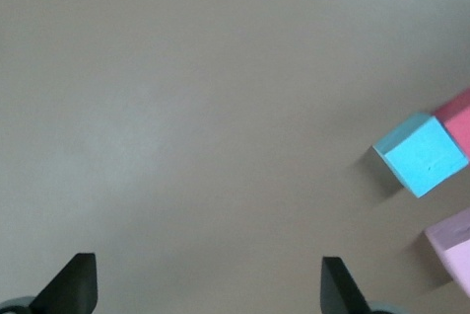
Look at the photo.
What 3D move, in the hand's own frame, puts the fingertips on the light blue block (centimeters)? A rough figure will do. Right by 20 cm; up by 2 cm; forward by 22 cm.
